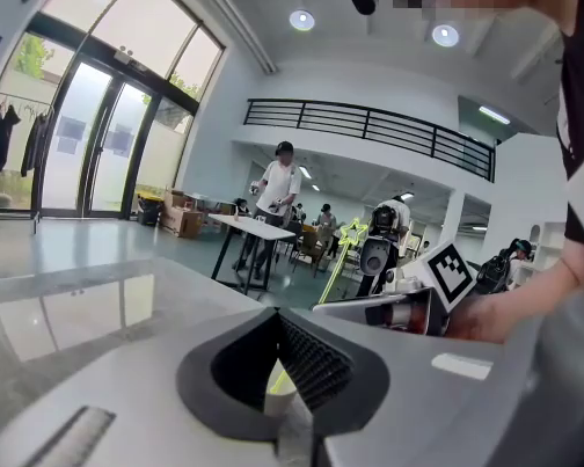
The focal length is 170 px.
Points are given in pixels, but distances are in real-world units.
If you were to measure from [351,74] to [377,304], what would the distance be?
16.457 ft

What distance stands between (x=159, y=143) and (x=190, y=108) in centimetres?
99.7

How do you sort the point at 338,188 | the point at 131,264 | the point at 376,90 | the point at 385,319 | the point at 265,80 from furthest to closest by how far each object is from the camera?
1. the point at 338,188
2. the point at 265,80
3. the point at 376,90
4. the point at 131,264
5. the point at 385,319

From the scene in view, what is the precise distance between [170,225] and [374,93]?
5.055 meters

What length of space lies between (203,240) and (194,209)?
66.9 cm

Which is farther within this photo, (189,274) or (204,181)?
(204,181)

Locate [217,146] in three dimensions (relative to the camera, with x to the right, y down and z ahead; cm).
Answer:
(-170.6, -201.1, 352.6)

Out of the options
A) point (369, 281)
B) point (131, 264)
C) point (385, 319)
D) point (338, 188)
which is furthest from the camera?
point (338, 188)

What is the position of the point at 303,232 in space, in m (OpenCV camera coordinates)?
(0.200, -0.020, 3.149)

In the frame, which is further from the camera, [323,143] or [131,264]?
[323,143]

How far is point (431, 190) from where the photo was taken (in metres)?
3.769

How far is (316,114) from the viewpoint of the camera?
346.5 centimetres

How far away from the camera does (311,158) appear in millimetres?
4287

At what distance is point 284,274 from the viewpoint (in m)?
2.635

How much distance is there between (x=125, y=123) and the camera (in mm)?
1749

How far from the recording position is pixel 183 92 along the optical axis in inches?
94.10

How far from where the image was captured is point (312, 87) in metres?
3.425

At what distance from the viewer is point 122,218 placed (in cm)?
227.9

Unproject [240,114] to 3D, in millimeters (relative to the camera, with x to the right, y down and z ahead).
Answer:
(-1272, -3049, 3758)

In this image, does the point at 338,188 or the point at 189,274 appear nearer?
the point at 189,274

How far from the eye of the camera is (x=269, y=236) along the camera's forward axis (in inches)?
54.57

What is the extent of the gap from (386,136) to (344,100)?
124.3 centimetres

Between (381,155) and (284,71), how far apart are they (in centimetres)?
343.4
